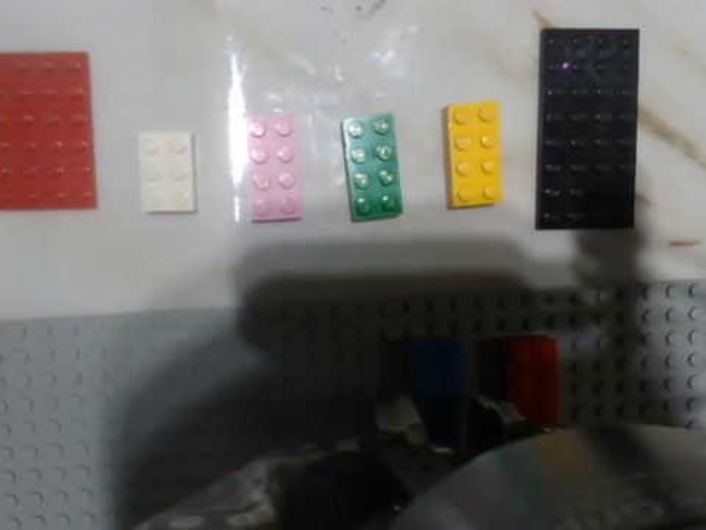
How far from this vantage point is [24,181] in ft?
0.67

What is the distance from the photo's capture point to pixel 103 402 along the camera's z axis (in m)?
0.21

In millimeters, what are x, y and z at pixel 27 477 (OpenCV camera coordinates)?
(-105, 69, 212)

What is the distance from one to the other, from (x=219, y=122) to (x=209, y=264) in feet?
0.15

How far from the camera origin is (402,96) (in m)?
0.22

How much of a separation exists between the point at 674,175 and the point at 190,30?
16.5 cm

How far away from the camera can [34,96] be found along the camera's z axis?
20.2cm

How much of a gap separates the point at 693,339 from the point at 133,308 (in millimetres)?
187

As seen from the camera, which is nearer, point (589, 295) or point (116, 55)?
point (116, 55)

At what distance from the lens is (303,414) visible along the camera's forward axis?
220 mm

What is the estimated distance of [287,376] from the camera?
219 mm

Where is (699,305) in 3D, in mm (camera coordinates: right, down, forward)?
(117, 14, 232)

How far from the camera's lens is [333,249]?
0.714 ft

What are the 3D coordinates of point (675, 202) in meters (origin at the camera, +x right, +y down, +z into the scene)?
(0.108, -0.021, 0.228)

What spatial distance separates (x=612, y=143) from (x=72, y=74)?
0.17 m

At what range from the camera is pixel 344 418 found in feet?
0.73

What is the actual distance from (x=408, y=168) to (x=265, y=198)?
4.8cm

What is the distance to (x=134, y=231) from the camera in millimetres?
210

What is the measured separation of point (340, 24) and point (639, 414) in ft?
0.54
